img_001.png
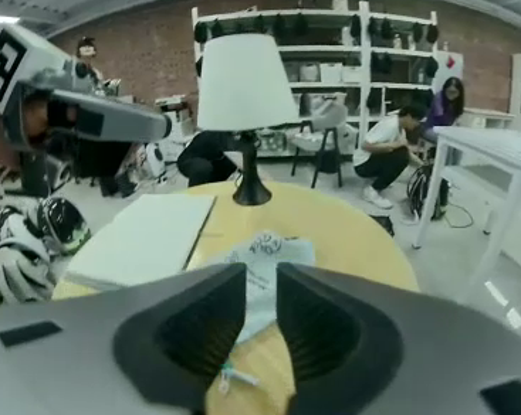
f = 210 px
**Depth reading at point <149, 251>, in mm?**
370

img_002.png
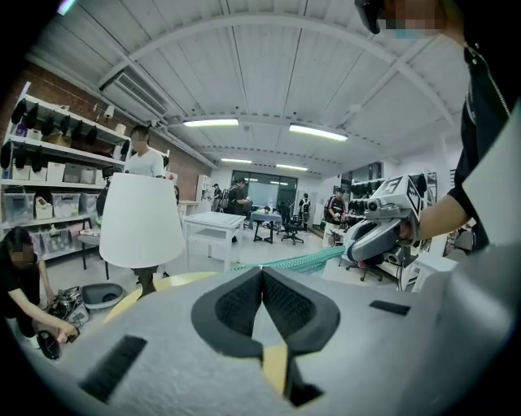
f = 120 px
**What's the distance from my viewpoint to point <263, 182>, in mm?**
4870

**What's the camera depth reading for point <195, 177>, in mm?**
4974

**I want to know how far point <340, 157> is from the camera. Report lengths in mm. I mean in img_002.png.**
3720

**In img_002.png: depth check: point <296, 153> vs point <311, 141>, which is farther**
point <296, 153>

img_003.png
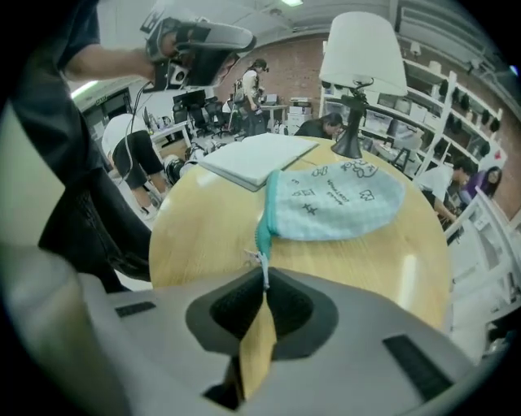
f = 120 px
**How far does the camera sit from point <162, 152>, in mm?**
1402

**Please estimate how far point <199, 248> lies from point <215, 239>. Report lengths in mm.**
25

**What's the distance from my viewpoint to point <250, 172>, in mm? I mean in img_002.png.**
4888

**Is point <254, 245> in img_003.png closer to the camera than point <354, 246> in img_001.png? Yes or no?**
yes

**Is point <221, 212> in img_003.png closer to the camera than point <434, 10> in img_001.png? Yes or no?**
yes

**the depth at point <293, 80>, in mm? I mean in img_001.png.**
2180

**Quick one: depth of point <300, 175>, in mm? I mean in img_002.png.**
4829

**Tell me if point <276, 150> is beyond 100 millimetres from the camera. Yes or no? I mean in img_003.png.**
yes

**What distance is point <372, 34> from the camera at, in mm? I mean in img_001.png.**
1772

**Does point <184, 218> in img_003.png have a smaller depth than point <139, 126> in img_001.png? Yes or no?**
no

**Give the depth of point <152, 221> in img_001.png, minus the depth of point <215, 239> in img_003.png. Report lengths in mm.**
287

